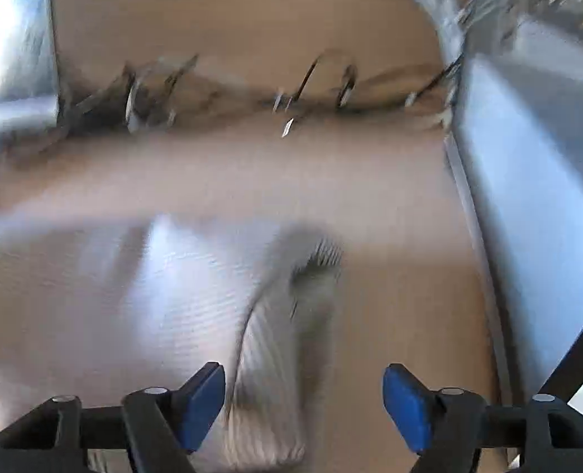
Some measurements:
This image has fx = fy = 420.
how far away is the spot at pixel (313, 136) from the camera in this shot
Roughly 17.8in.
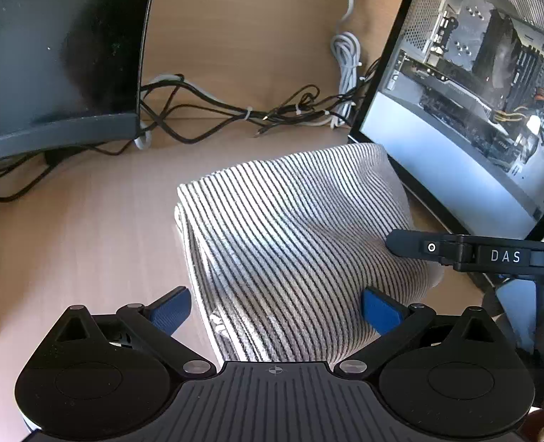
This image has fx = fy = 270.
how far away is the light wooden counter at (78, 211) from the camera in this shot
Roughly 7.8in.
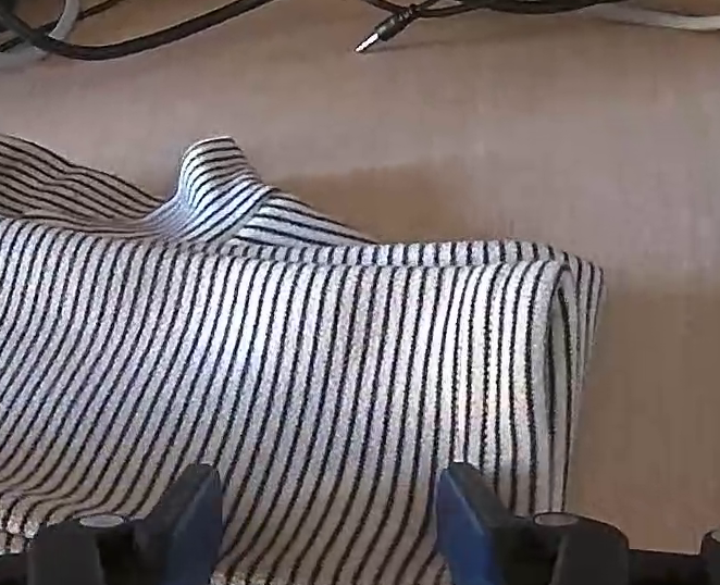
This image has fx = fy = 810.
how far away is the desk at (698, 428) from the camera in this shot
Roughly 7.8in.
